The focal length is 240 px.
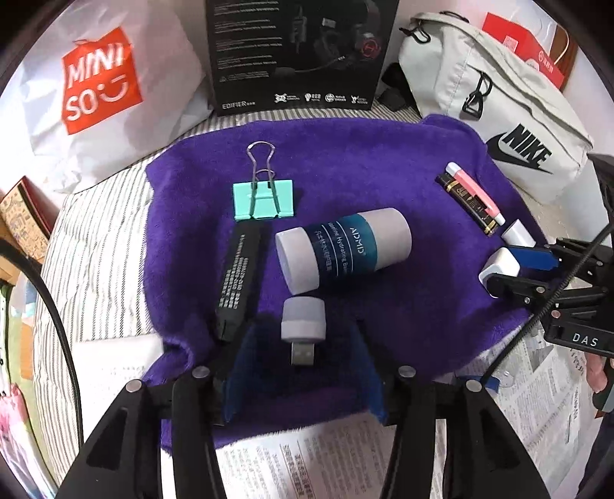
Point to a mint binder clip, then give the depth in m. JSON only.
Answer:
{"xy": [264, 200], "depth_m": 0.158}

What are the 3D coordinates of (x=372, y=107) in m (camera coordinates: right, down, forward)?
(0.102, -0.237, 0.282)

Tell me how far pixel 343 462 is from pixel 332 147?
242 mm

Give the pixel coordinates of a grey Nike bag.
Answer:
[499,115]

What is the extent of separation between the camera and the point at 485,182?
0.672 ft

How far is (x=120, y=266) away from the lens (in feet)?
0.485

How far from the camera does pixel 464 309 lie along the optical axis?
0.144 meters

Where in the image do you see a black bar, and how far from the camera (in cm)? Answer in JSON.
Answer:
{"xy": [238, 276], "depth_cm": 13.4}

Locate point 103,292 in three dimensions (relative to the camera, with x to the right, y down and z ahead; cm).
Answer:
(-16.0, 2.1, 13.7)

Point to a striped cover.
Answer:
(96, 230)

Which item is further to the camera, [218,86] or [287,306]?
[218,86]

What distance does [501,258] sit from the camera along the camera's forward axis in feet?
0.455

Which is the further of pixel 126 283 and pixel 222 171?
pixel 222 171

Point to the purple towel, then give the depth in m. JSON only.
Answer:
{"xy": [365, 161], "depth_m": 0.203}

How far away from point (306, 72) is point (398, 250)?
0.783 ft

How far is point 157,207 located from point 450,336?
0.705 feet

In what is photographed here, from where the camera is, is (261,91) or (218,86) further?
(261,91)

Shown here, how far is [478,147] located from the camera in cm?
20.0

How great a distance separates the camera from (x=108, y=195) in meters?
0.179

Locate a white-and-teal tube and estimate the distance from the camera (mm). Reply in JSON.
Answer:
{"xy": [345, 250], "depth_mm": 120}

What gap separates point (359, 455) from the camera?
0.104m

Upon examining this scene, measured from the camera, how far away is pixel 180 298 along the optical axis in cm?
11.0

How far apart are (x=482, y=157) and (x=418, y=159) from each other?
0.094 m
